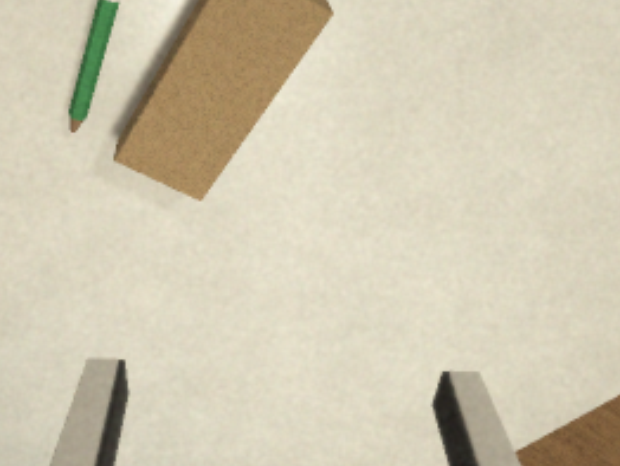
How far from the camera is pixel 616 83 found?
395mm

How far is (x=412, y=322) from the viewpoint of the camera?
1.641 ft

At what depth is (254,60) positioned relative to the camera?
1.068 feet

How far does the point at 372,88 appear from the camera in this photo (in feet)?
1.222

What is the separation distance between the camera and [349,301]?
47.7cm

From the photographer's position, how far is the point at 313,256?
446 mm

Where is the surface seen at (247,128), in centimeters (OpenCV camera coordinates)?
(-3.5, -5.7, 35.0)

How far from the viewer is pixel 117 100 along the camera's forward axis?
1.157 feet

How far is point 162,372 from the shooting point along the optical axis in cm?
50.0

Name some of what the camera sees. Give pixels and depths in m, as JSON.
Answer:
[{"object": "pencil", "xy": [95, 50], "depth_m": 0.323}, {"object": "box", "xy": [221, 72], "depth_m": 0.327}]
